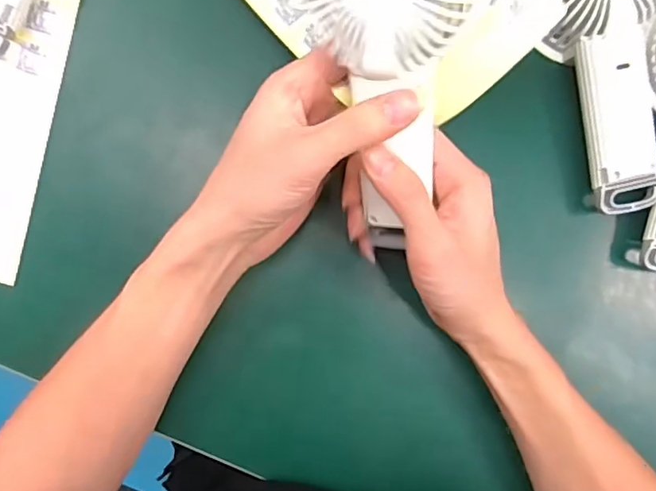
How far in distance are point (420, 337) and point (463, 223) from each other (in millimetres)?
108

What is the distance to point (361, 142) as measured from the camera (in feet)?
0.840

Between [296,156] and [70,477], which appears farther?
[70,477]

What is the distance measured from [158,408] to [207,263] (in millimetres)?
111

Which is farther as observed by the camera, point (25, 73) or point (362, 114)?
point (25, 73)

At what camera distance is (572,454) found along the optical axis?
296 millimetres

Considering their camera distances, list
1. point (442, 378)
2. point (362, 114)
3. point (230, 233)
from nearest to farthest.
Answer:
1. point (362, 114)
2. point (230, 233)
3. point (442, 378)

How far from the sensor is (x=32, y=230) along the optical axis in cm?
35.9

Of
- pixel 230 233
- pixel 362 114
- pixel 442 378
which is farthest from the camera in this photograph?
pixel 442 378

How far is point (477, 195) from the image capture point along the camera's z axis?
0.934 ft

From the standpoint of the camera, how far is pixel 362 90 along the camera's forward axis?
0.866ft

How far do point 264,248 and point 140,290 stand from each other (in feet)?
0.239

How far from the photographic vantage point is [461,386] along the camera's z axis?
34.5 centimetres

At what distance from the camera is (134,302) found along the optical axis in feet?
0.984

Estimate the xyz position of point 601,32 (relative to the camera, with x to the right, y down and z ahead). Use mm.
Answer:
(158, -120, 318)

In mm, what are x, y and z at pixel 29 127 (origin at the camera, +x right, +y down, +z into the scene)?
(-187, -72, 355)

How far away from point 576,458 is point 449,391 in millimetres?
88

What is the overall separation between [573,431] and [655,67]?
232 millimetres

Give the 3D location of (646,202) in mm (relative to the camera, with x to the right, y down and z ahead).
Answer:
(202, -26, 333)

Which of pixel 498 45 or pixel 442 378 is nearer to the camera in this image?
pixel 498 45

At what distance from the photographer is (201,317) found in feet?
1.028

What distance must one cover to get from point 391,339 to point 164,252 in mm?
161

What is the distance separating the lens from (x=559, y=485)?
31.3cm
